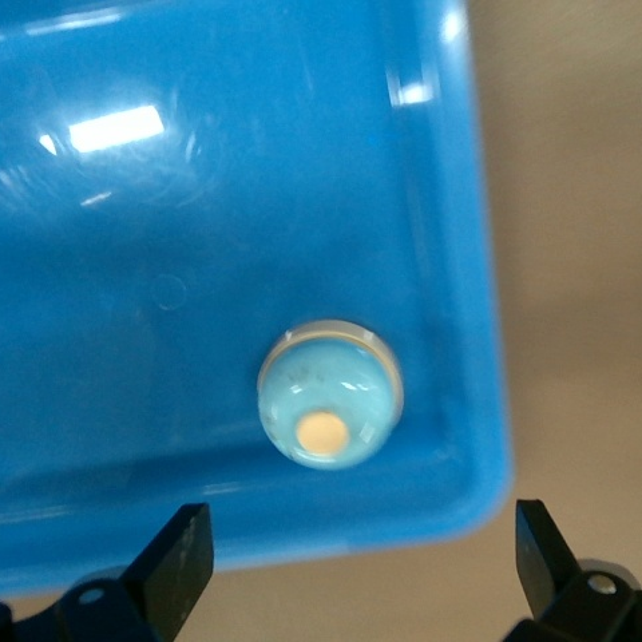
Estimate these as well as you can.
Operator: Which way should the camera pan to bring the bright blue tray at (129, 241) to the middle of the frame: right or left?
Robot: left
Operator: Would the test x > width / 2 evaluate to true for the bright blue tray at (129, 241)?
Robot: no
